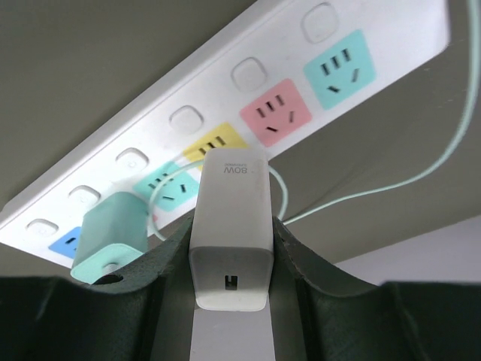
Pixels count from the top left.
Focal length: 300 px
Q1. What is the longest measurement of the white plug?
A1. about 0.076 m

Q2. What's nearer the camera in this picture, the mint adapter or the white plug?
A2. the white plug

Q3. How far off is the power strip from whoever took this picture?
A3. about 0.159 m

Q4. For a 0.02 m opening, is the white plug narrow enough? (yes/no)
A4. no

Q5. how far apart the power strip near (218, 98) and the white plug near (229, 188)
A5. about 0.057 m

